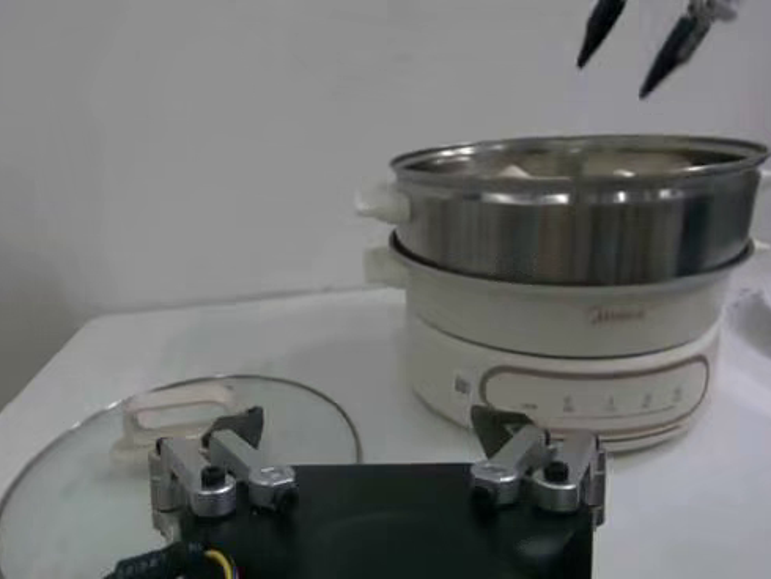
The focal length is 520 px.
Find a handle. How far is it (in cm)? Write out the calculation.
Position in the image: (379, 202)
Opposite edges: (356, 202), (408, 202)
Size in the image = 408 - 356 = 52 px
True size ≈ 4.4 cm
Depth = focal length · true size / size in the image = 520 · 4.4 / 52 = 44.0 cm
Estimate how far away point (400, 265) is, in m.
0.458
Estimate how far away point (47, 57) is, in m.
0.661
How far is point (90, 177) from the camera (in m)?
0.715
